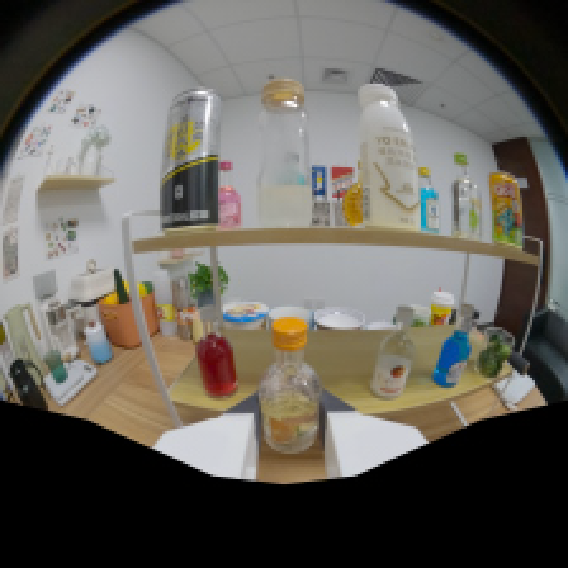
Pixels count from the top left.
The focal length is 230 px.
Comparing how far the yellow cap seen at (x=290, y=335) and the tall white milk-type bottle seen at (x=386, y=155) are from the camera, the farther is the tall white milk-type bottle.
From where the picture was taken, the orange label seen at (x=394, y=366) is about 18.2 cm away.
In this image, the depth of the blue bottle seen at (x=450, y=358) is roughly 18.4 cm.
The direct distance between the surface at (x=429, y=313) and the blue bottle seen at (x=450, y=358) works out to 49.0 cm.
